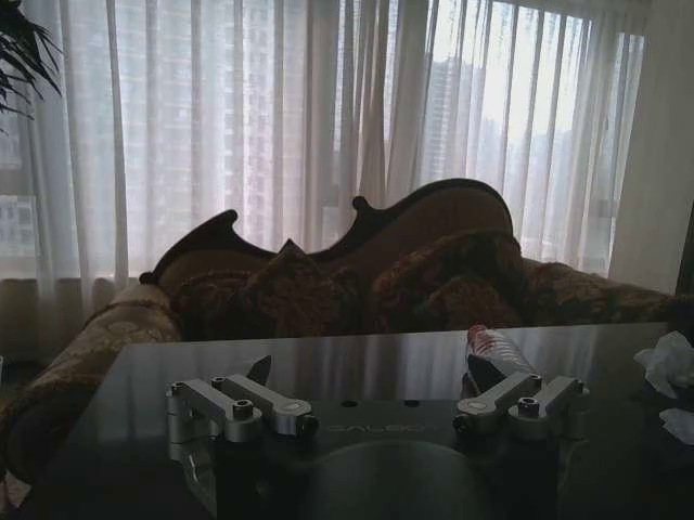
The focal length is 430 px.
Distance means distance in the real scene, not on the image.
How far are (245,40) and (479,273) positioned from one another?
1639 millimetres

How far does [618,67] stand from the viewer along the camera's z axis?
2.814 m

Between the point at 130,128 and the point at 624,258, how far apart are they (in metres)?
2.706

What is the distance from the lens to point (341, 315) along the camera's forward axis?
1.513m

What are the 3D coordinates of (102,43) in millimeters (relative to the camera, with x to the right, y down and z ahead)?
(-1151, -1039, 1993)

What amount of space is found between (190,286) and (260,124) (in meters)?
1.134

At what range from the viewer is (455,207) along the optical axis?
1.921 metres

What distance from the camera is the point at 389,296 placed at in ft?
5.427

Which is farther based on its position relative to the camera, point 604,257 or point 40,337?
point 604,257

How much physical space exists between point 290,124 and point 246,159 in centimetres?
30.3

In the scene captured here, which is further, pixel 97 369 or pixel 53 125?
pixel 53 125

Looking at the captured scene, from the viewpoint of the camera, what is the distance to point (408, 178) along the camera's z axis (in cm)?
255.8

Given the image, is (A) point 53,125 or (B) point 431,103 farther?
(B) point 431,103

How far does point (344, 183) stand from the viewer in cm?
244.2

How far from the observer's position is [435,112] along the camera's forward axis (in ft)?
8.295

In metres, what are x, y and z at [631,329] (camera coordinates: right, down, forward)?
(0.488, 0.113, 0.723)

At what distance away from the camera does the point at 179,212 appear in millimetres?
2226

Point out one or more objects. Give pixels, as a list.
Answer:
- bottle [493,349]
